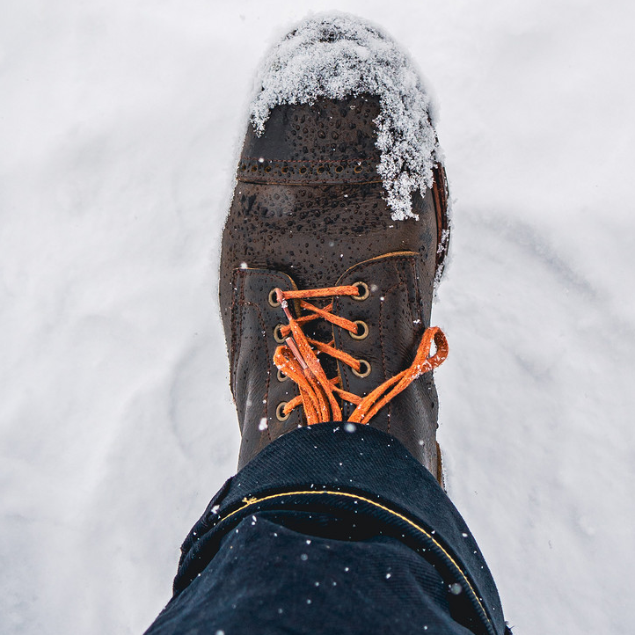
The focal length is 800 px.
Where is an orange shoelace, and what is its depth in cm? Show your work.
Position in the image: (314, 373)
Edge pixels: (276, 337), (412, 382)
Size in the image = sqrt((412 - 276)^2 + (382 - 337)^2) = 143 px
Physical size: about 6.3 cm
Distance from the camera = focal length * physical size / size in the image = 800 * 6.3 / 143 = 35.2 cm
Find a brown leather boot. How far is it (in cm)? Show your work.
Position in the image: (337, 238)
Edge pixels: (333, 417), (340, 14)
Size in the image = sqrt((340 - 333)^2 + (417 - 14)^2) = 403 px
Physical size: about 19.3 cm
Distance from the camera = focal length * physical size / size in the image = 800 * 19.3 / 403 = 38.3 cm
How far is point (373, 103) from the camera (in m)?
0.386
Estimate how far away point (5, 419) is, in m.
0.405
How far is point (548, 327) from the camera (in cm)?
40.3
